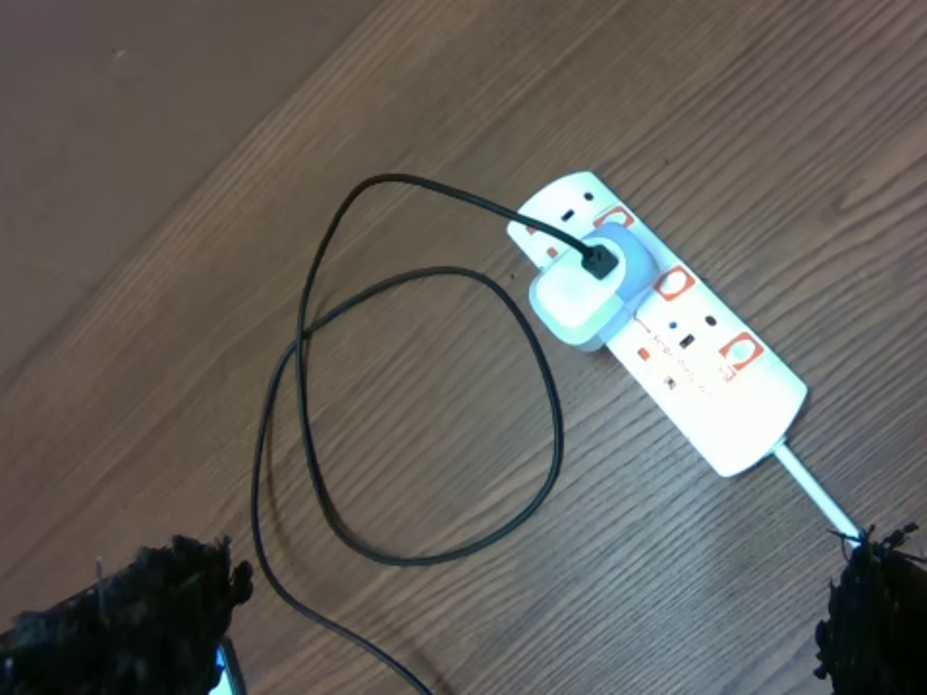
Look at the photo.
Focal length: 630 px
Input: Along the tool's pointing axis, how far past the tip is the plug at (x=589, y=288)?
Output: 247 millimetres
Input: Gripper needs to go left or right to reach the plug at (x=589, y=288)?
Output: right
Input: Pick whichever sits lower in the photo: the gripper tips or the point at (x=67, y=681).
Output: the point at (x=67, y=681)
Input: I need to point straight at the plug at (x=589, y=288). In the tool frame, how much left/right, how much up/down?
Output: right: 26 millimetres, down: 41 millimetres
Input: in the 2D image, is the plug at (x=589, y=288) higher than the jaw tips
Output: yes
